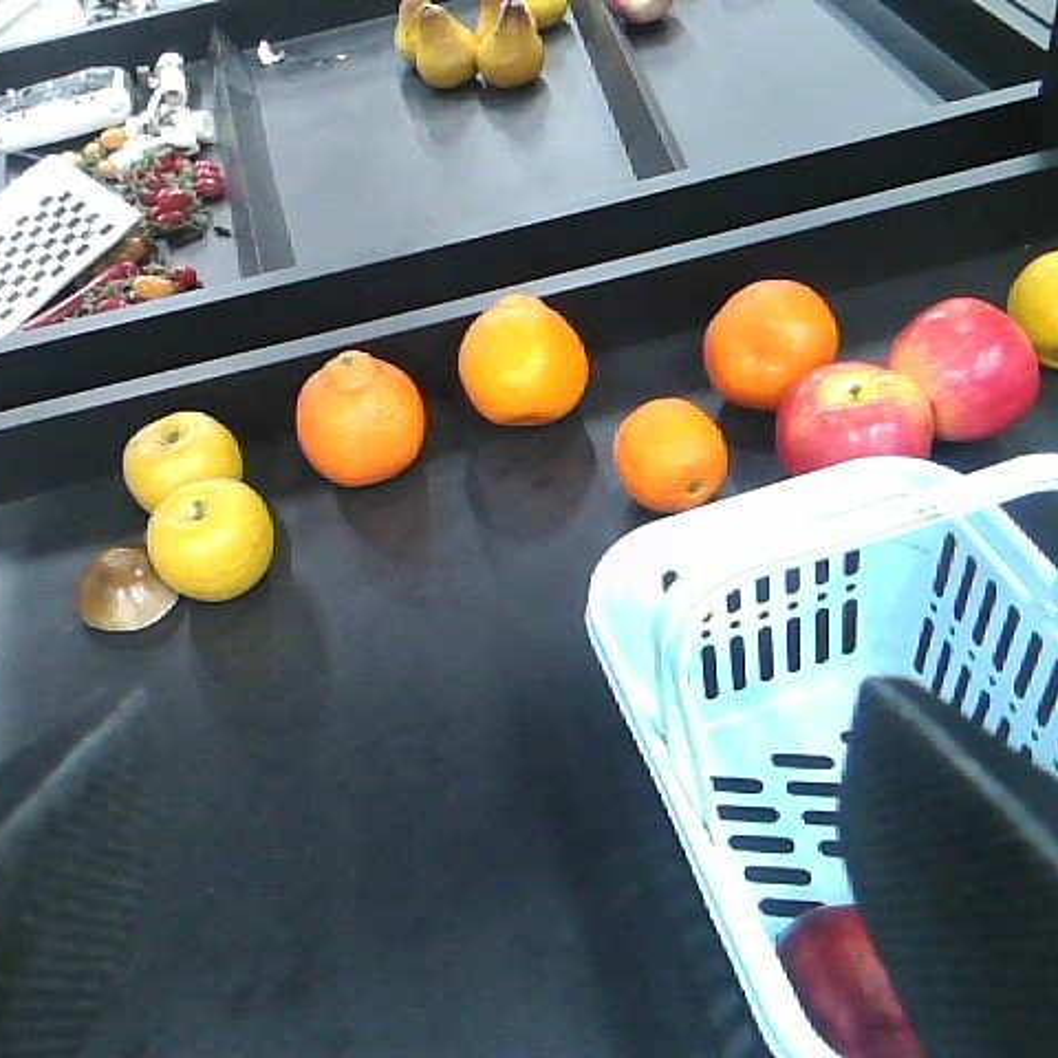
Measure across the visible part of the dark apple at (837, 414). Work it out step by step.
Actual size ≈ 9.0 cm
Opposite edges: (776, 422), (929, 404)
Size in pixels = √((929 − 776)² + (422 − 404)²) = 154 px
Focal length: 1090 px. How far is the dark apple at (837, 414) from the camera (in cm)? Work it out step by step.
Distance = focal length × actual size / size in pixels = 1090 × 9.0 / 154 = 63.7 cm
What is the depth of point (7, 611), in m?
0.760
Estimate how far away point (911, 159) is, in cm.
92.4
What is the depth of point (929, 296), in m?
0.853
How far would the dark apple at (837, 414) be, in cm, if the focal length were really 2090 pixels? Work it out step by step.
Distance = focal length × actual size / size in pixels = 2090 × 9.0 / 154 = 122.1 cm
